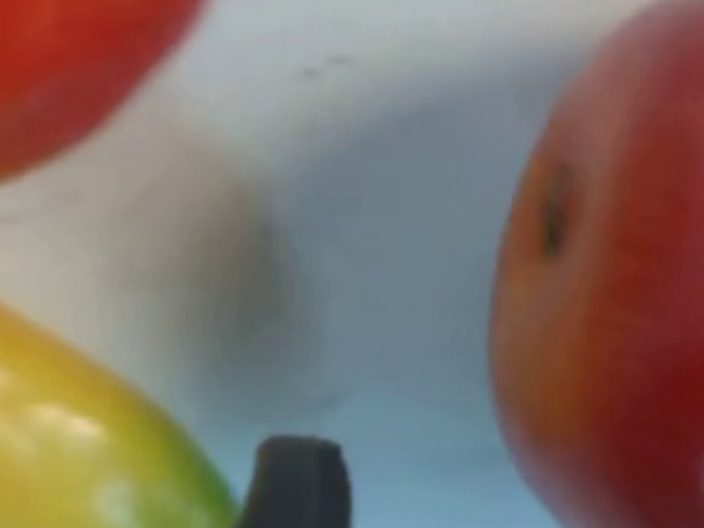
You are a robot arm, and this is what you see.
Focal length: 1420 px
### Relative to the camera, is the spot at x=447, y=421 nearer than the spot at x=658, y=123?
nope

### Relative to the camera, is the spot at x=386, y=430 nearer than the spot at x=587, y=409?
nope

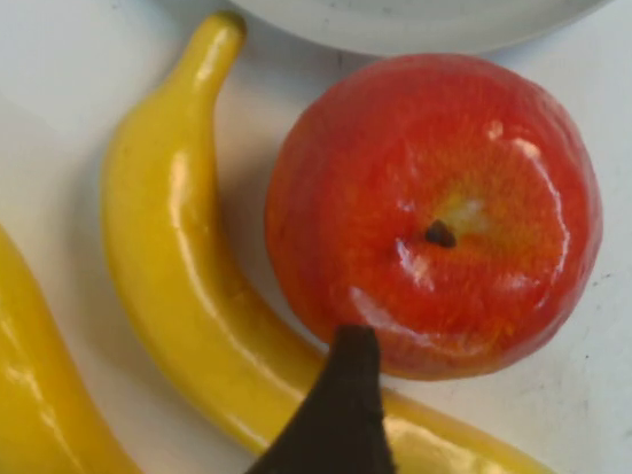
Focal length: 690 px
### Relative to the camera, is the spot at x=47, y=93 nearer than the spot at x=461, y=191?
nope

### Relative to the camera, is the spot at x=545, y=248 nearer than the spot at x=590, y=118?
yep

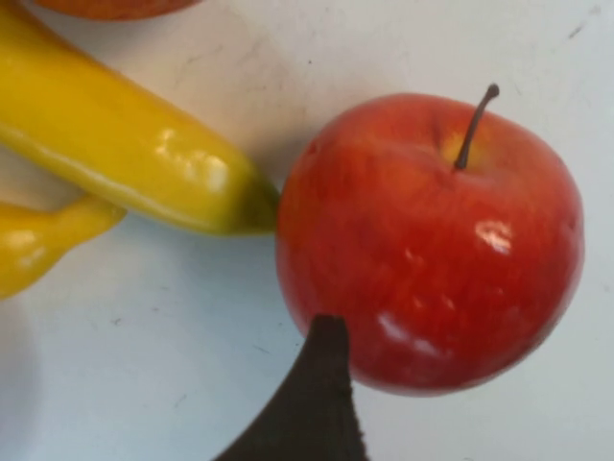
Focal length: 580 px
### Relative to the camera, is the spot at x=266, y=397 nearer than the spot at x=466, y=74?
nope

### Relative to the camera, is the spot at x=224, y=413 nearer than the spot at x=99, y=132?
nope

